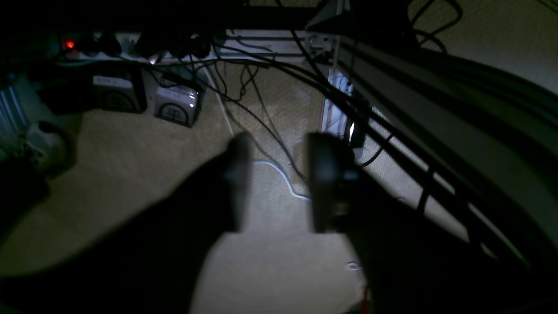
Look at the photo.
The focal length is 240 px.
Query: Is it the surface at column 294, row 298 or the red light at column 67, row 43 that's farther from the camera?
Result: surface at column 294, row 298
